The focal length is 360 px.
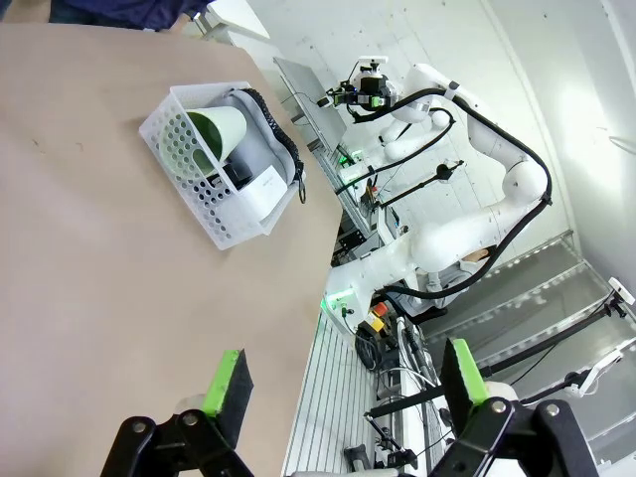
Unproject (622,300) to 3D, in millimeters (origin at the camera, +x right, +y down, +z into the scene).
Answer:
(813, 151, 705)

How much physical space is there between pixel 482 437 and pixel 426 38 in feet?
11.905

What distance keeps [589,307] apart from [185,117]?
12.740 ft

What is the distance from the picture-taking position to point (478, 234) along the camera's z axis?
0.831 meters

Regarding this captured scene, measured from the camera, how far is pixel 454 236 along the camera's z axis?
33.75 inches

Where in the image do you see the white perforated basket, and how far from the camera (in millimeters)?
[189,190], 425 millimeters

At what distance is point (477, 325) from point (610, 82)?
270.4cm

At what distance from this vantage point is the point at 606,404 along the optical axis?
1792 mm

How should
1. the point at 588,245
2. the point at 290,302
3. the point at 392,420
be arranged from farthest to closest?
the point at 588,245
the point at 392,420
the point at 290,302

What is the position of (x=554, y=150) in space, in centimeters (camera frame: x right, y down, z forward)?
(242.2, -95.6, 305.8)

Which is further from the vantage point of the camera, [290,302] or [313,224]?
[313,224]

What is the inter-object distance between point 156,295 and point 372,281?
75.3cm

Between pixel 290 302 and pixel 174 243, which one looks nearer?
pixel 174 243

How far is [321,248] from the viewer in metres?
0.802

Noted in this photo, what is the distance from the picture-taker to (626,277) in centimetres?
257.0

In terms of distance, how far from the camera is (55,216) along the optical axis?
25.2cm

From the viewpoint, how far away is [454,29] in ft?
9.263

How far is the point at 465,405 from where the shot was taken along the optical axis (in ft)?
0.314
